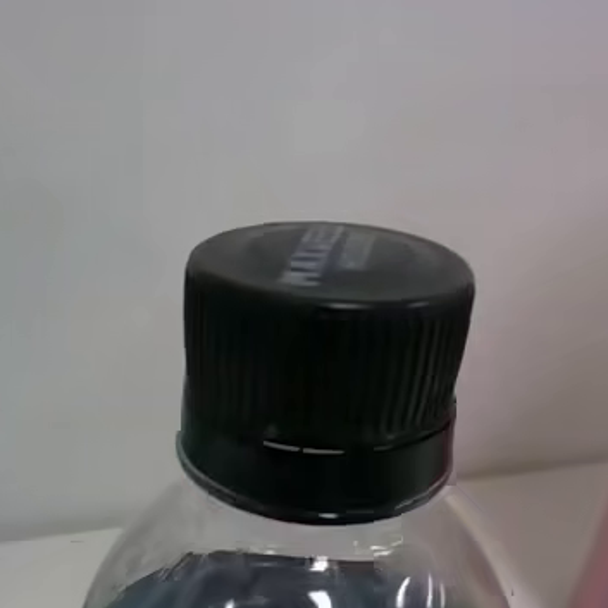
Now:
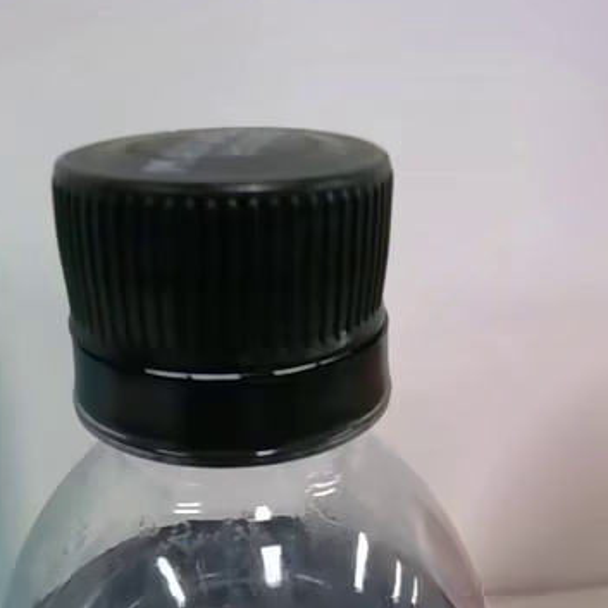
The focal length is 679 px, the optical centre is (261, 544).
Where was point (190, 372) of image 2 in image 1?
moved
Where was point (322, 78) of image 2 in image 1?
out of view
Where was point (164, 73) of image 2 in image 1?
out of view
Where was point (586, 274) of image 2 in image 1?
[575, 54]
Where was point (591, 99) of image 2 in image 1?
out of view
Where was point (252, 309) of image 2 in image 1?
moved
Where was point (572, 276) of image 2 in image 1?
[557, 58]
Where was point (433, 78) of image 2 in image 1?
out of view
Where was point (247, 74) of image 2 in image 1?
out of view
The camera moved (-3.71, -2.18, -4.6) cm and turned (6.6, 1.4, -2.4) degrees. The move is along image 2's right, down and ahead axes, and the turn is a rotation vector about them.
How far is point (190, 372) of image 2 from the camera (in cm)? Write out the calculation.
Match in image 1: it moved, so can't triangulate
Depth by eye: about 6.6 cm
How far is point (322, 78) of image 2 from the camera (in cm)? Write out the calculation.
Match in image 1: out of view, so can't triangulate
Depth by eye: about 26.2 cm
